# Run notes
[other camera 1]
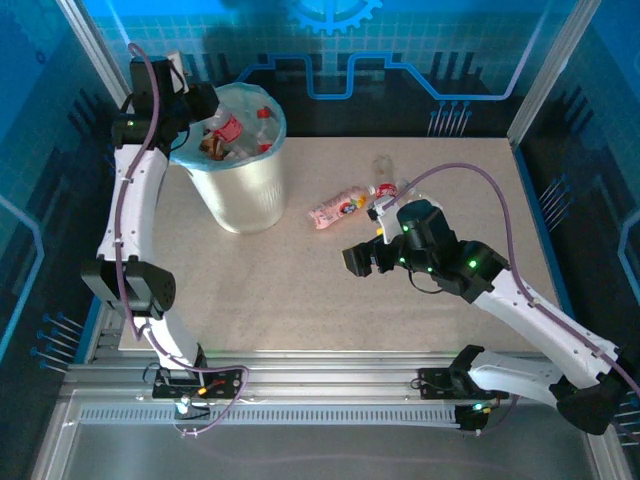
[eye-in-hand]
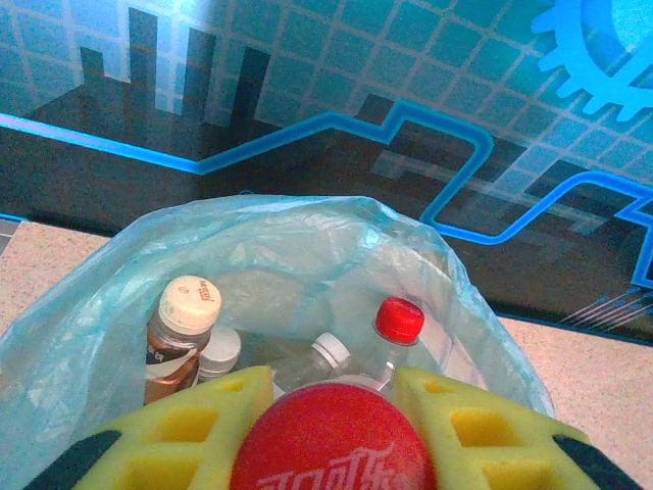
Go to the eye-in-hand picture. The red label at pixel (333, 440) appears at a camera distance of 6 cm.
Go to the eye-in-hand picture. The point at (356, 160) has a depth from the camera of 41 cm.
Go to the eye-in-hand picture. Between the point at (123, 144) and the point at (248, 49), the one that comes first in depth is the point at (248, 49).
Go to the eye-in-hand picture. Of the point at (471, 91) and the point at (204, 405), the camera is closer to the point at (204, 405).
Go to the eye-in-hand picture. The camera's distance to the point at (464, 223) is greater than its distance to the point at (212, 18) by 20 cm.
